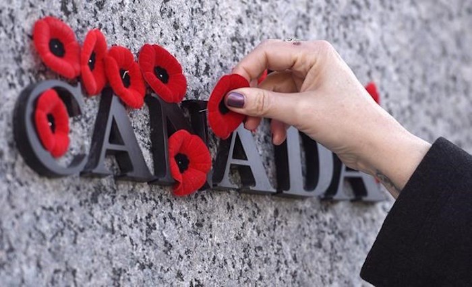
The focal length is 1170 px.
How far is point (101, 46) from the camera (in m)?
0.991
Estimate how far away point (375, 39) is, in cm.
137.3
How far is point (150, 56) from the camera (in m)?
1.032
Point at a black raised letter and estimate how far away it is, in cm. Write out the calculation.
Location: (31, 135)
Edge pixels: (44, 81), (44, 175)
Size in the image = 175 - 81 = 94 px
True size ≈ 7.5 cm
Depth = focal length × true size / size in the image = 1170 × 7.5 / 94 = 93.4 cm
